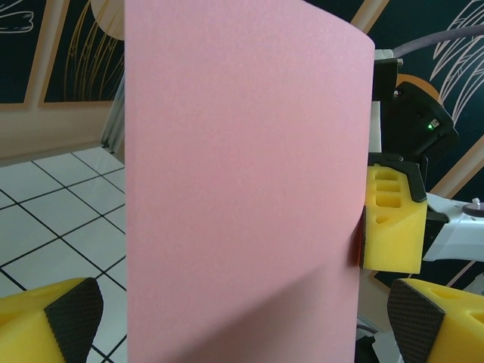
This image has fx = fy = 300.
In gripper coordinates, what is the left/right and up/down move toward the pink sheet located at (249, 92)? 1 millimeter to the right, 59 millimeters up
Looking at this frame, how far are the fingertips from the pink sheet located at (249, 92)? 60 millimeters
